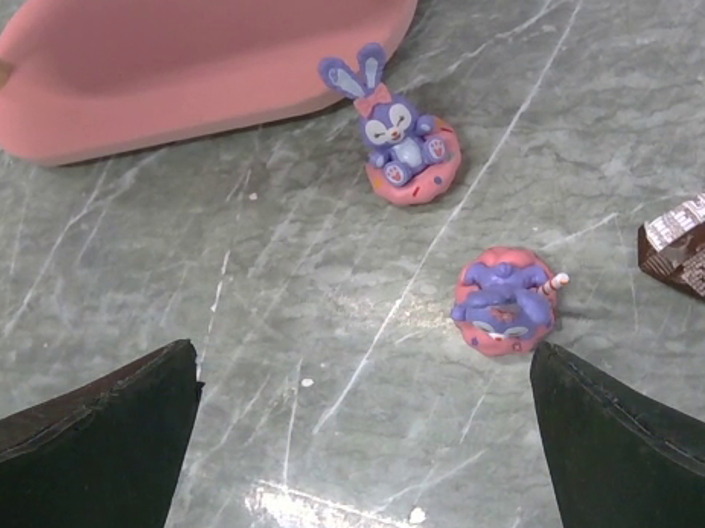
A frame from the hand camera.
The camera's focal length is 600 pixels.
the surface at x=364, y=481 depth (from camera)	35.6 cm
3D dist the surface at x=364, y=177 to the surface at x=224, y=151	12.1 cm
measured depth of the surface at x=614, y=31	36.8 cm
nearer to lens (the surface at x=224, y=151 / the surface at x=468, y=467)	The surface at x=468, y=467
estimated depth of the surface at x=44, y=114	51.0 cm
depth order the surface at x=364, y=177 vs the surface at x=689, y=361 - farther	The surface at x=364, y=177
